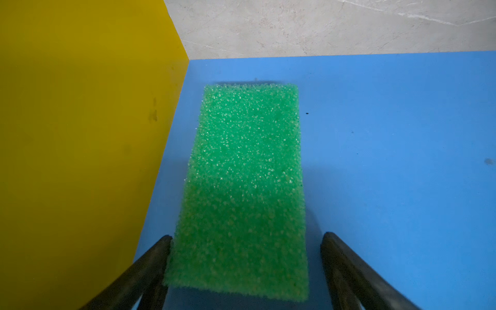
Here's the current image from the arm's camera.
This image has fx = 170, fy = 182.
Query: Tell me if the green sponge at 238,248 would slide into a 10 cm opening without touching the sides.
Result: Yes.
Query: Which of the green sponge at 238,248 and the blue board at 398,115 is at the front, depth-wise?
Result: The green sponge.
